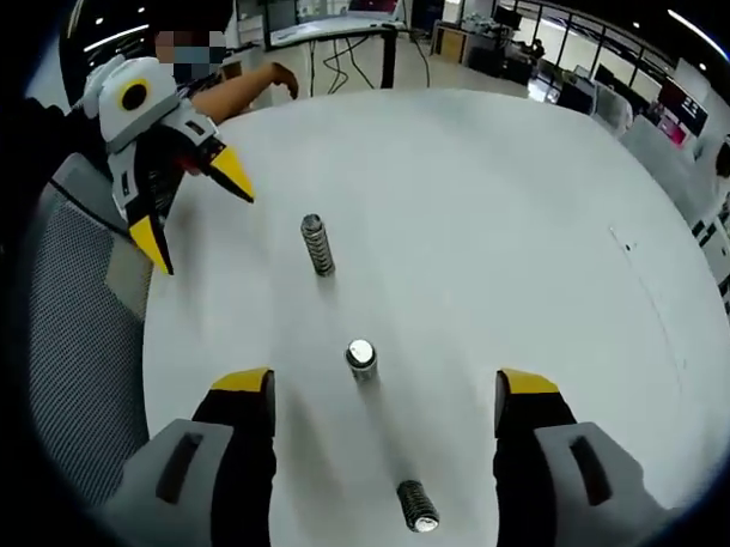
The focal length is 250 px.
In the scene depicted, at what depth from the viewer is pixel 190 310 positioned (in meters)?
0.189

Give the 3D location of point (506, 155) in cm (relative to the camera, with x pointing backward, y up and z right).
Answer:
(-30.4, 17.5, 20.9)

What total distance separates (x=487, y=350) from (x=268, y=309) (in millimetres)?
171

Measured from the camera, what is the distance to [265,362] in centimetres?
16.7

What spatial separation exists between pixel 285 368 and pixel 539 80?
5417 millimetres

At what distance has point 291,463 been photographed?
0.421ft

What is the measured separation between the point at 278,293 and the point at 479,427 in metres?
0.182

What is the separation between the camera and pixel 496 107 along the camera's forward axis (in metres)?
0.409

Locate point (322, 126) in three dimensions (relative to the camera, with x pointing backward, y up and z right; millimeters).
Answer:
(-345, 228, -69)

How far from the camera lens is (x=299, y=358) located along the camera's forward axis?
169 mm

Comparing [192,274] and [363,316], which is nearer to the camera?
[363,316]

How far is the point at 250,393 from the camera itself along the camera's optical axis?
0.235 ft

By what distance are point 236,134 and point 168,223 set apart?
8.28 inches

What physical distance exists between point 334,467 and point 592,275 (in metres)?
0.303

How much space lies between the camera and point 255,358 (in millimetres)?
169

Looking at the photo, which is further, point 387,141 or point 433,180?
point 387,141

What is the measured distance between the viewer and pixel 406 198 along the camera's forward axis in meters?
0.252

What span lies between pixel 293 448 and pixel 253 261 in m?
0.159

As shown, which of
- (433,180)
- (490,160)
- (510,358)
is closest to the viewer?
(510,358)

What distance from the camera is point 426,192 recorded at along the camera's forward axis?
0.256m

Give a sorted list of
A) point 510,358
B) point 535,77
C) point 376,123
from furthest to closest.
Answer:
point 535,77 > point 376,123 > point 510,358

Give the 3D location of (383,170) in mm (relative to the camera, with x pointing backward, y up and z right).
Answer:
(-277, 119, 21)

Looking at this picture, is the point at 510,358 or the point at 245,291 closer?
the point at 510,358
